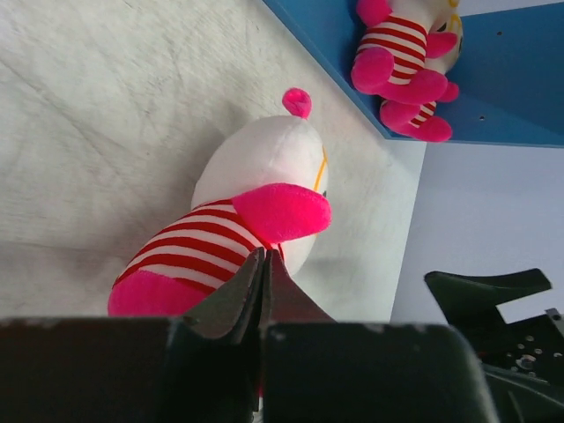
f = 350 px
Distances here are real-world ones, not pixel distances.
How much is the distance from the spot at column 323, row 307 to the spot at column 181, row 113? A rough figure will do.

34 centimeters

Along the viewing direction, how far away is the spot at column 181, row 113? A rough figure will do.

24 centimeters

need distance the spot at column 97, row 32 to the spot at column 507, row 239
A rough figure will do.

83 centimeters

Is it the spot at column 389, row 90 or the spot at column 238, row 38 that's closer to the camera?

the spot at column 238, row 38

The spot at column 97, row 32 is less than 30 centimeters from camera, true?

yes

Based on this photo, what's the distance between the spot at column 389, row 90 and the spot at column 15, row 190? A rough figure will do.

37 centimeters

